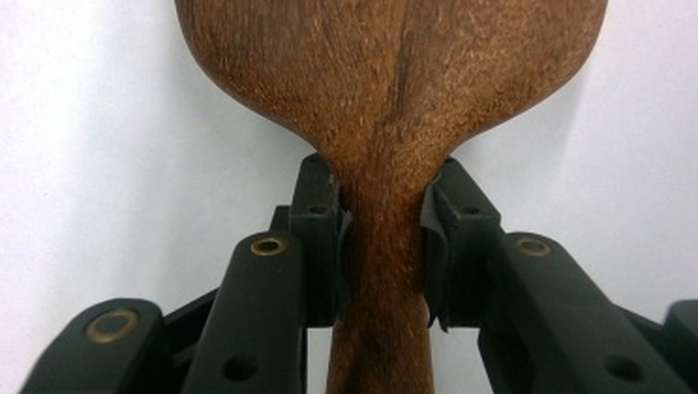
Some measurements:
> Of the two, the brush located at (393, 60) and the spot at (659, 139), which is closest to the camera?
The brush located at (393, 60), by the look of it.
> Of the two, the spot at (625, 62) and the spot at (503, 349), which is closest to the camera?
The spot at (503, 349), by the look of it.
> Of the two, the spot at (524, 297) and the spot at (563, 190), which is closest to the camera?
The spot at (524, 297), by the look of it.
